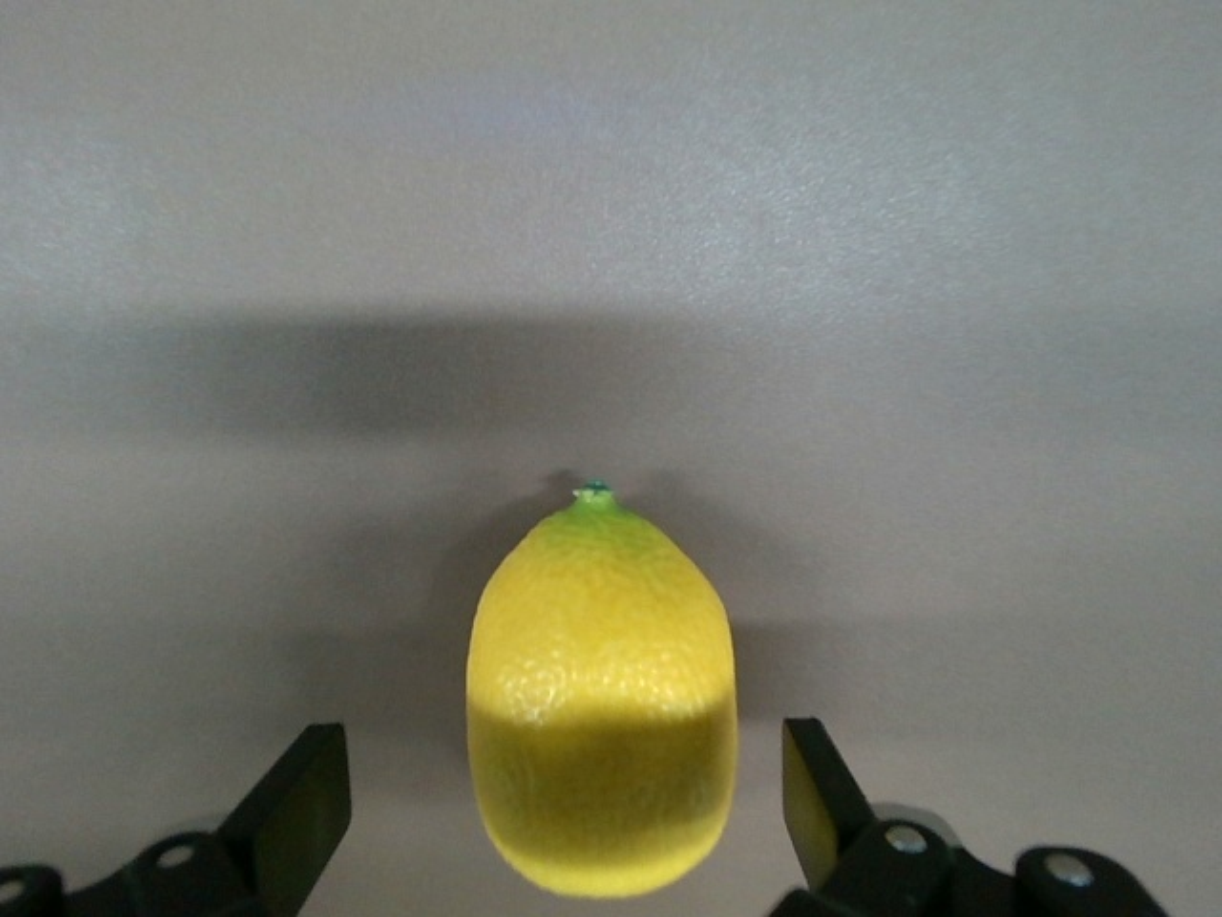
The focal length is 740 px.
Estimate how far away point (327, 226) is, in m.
0.171
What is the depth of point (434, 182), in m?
0.168
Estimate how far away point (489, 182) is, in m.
0.168
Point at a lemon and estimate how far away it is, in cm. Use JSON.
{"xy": [600, 663], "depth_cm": 14.1}
